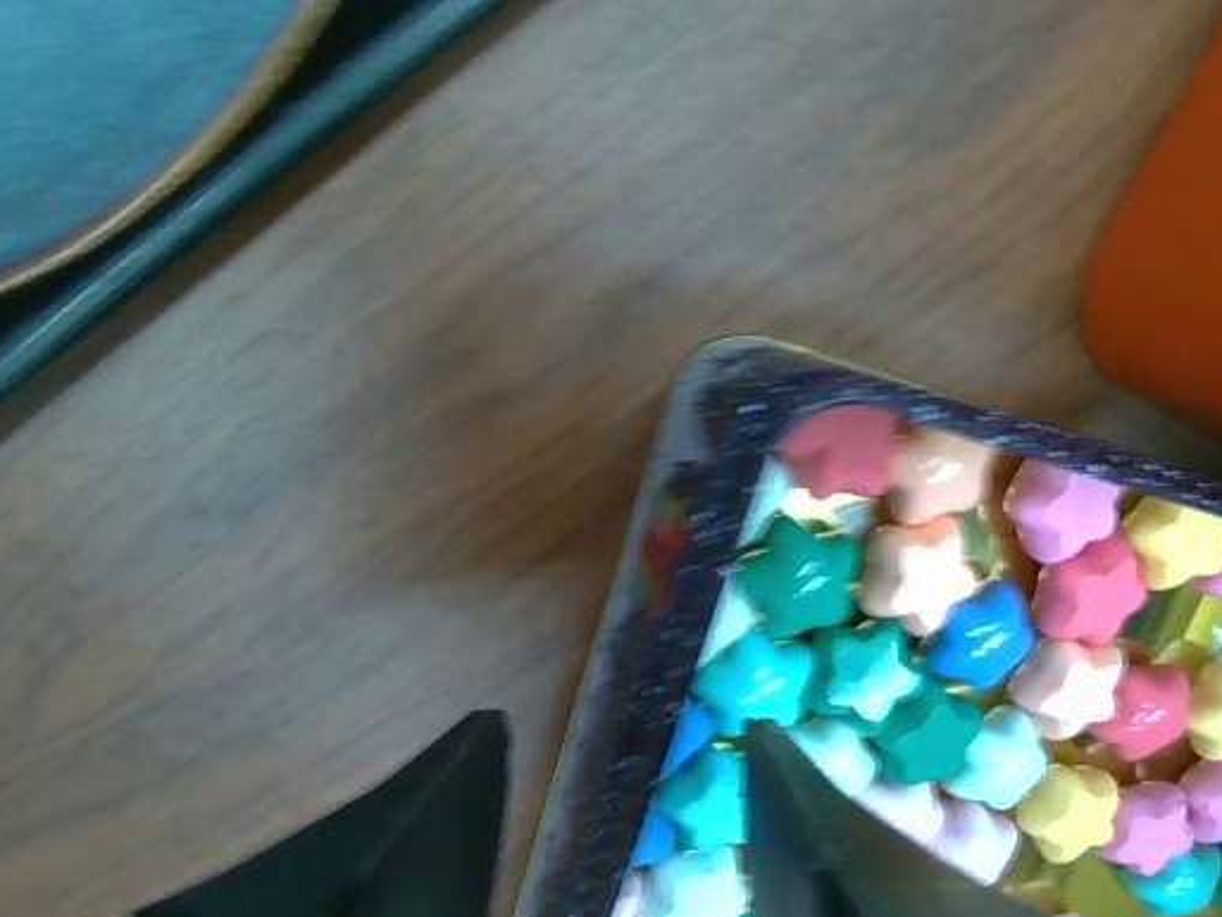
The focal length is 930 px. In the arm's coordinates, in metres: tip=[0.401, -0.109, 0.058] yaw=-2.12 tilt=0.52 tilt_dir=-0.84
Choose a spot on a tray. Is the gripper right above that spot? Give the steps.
Tray: at (1185, 287)
Where the gripper would land: (598, 632)
Offset right in the image ≈ 0.099 m
Offset up in the image ≈ 0.068 m
Image right, in the arm's axes = (cos(yaw), sin(yaw)) = (cos(-2.12), sin(-2.12)) = (-0.522, -0.853)
Image up, in the arm's axes = (-sin(yaw), cos(yaw)) = (0.853, -0.522)
Move = offset right × image right + offset up × image up = 0.099 × (-0.522, -0.853) + 0.068 × (0.853, -0.522) = (0.006, -0.120) m
New position = tip + move = (0.401, -0.109) + (0.006, -0.120) = (0.407, -0.229) m
Distance to move = √(0.006² + (-0.120)²) = 0.120 m
Lined up (within 0.02 m)? 0.120 ≥ 0.02, so no
